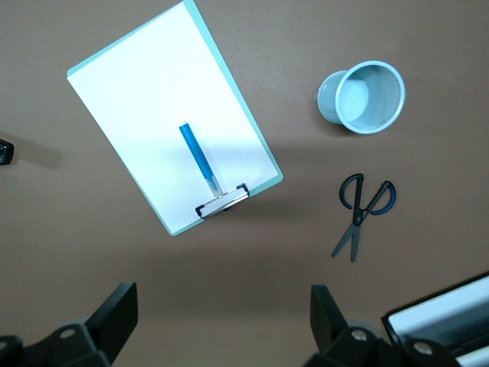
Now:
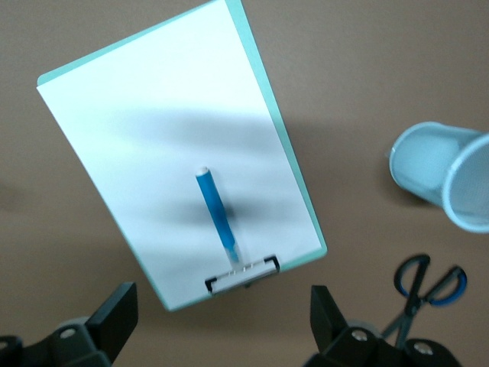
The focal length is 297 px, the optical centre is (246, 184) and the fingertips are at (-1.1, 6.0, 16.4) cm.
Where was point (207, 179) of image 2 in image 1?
[187, 128]
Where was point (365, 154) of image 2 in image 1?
[300, 99]
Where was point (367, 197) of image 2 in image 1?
[307, 132]
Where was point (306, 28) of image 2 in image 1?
[242, 15]
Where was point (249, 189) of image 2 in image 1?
[218, 133]
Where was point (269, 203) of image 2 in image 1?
[234, 143]
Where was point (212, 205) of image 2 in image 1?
[192, 147]
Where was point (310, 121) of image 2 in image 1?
[254, 79]
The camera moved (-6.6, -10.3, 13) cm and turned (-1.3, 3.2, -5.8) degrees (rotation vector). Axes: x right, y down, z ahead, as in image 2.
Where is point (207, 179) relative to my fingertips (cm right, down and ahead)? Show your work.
Same point in image 1: (187, 128)
Lens distortion: small
Without the rotation = (187, 128) rotated by (1.3, -3.2, 5.8) degrees = (176, 114)
Parallax in y = 114 - 179 = -65 px
Pixels from centre = 114 - 184 = -70 px
Depth = (focal length × move down - pixels from centre × move ahead) / parallax = (297 × (-10.3) - (-70) × 13) / (-65) = (-3059.1 - (-910)) / (-65) = -2149.1 / (-65) = 33.1 cm
Right of the camera = (x - centre x) × depth / focal length = (207 - 246) × 33.1 / 297 = -4.3 cm
Down from the camera = (y - centre y) × depth / focal length = (179 - 184) × 33.1 / 297 = -0.6 cm
From the fingertips = (right, down, depth) - fingertips = (-4.3, -0.6, 33.1) - (-1.1, 6.0, 16.4) = (-3.2, -6.6, 16.7) cm
Is that point where the fingertips would close? no
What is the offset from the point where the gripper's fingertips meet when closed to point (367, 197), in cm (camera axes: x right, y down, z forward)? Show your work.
Same point in image 1: (307, 132)
Lens distortion: small
Without the rotation = (307, 132) rotated by (1.3, -3.2, 5.8) degrees = (295, 131)
Parallax in x = 295 - 367 = -72 px
Pixels from centre = 295 - 246 = 49 px
Depth = (focal length × move right - pixels from centre × move ahead) / parallax = (297 × (-6.6) - 49 × 13) / (-72) = (-1960.2 - 637) / (-72) = -2597.2 / (-72) = 36.1 cm
Right of the camera ≈ 14.9 cm
Down from the camera ≈ 1.6 cm
From the fingertips = (right, down, depth) - fingertips = (14.9, 1.6, 36.1) - (-1.1, 6.0, 16.4) = (16.0, -4.4, 19.7) cm
Is that point where the fingertips would close? no
